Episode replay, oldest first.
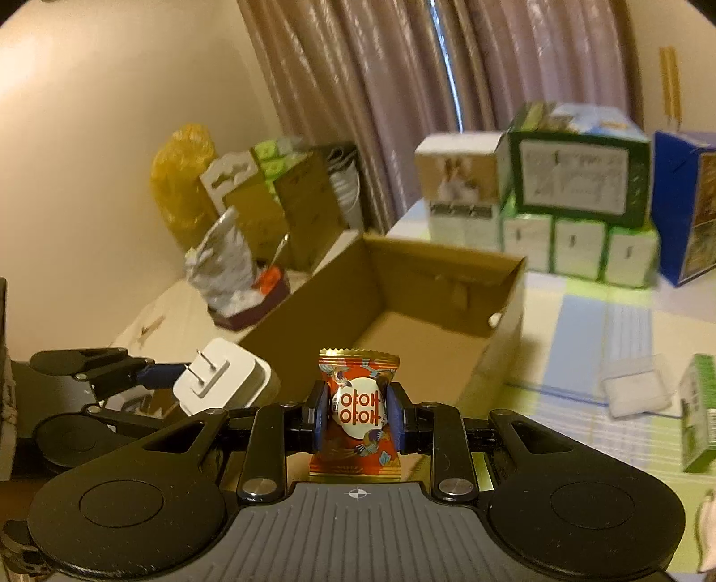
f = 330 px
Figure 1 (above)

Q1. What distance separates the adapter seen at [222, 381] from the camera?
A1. 20.0 cm.

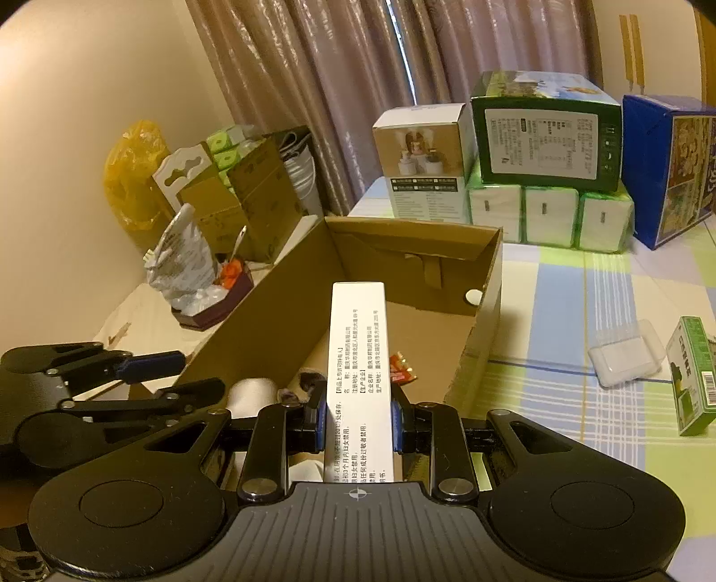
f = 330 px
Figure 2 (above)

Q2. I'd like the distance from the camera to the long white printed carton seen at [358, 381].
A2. 12.5 cm.

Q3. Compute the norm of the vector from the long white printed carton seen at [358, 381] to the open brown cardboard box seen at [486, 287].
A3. 16.2 cm.

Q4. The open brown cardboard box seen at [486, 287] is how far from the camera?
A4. 24.5 cm.

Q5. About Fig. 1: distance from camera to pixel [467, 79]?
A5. 110.2 cm.

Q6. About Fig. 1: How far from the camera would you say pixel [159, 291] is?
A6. 148.9 cm.

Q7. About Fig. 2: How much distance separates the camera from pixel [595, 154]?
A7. 31.7 cm.

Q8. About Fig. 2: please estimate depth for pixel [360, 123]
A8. 144.5 cm.

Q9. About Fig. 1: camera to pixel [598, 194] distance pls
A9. 34.5 cm.

